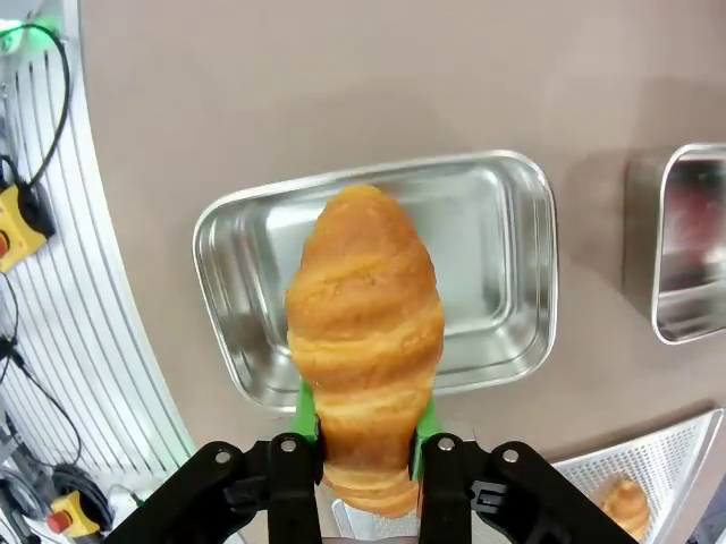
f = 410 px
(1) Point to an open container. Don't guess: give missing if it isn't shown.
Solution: (x=498, y=227)
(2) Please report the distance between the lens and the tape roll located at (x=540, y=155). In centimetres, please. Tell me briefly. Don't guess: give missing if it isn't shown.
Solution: missing
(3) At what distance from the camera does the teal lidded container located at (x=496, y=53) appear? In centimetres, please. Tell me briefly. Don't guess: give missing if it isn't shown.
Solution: missing
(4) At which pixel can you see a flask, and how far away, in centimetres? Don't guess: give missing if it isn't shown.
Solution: missing
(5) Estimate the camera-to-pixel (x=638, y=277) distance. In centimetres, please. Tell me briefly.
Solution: The distance from the camera to pixel (x=638, y=277) is 22.9 cm.
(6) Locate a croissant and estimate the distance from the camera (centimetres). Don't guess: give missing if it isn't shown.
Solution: (x=364, y=330), 10.6 cm
